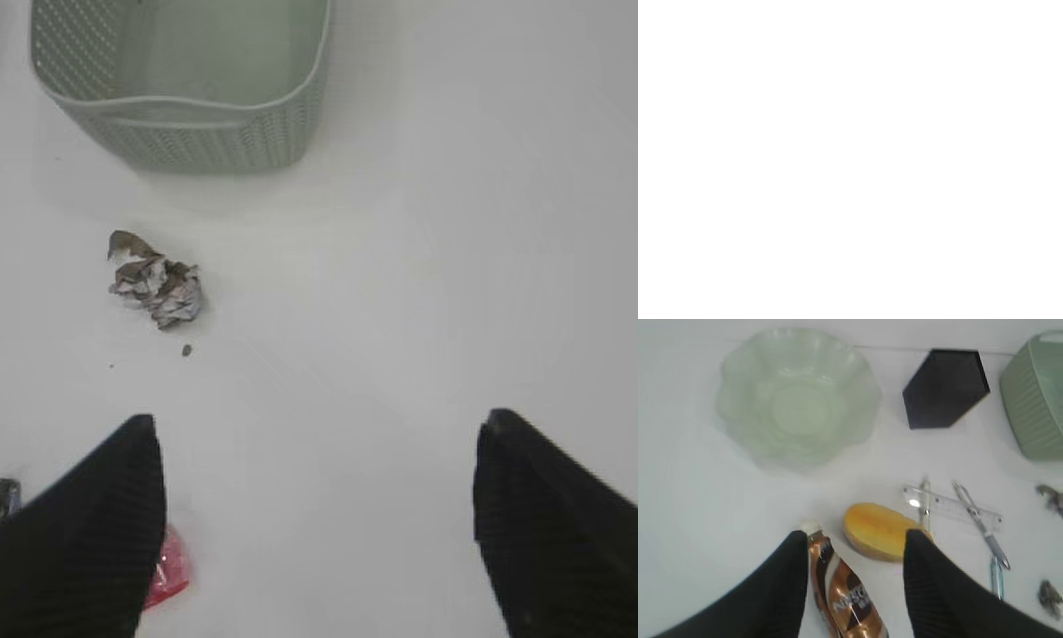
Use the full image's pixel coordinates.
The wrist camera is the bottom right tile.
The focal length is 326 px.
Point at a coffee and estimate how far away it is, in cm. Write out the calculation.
Position in the image: (844, 592)
Edges: (815, 602), (860, 579)
Size in pixels = sqrt((860 - 815)**2 + (602 - 579)**2) = 51 px
Actual size ~ 5.4 cm
Depth = focal length * actual size / size in pixels = 326 * 5.4 / 51 = 34.5 cm
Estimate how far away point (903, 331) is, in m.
0.579
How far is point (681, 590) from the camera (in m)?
0.367
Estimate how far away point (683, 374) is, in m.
0.460
